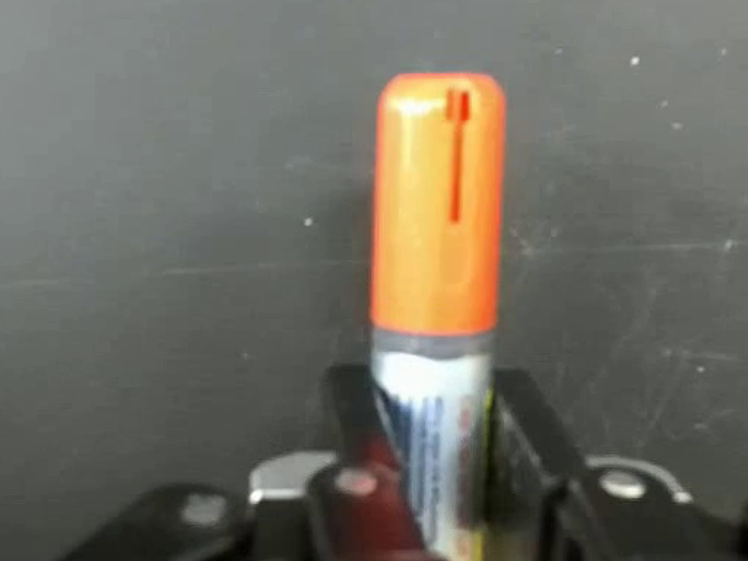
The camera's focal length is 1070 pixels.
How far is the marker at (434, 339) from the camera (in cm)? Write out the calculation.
Actual size ~ 1.7 cm
Edges: (372, 337), (491, 342)
Size in pixels = sqrt((491 - 372)**2 + (342 - 337)**2) = 119 px
Distance from the camera = focal length * actual size / size in pixels = 1070 * 1.7 / 119 = 15.3 cm
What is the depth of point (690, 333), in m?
0.203
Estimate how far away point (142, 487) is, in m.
0.215
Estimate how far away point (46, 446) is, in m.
0.215
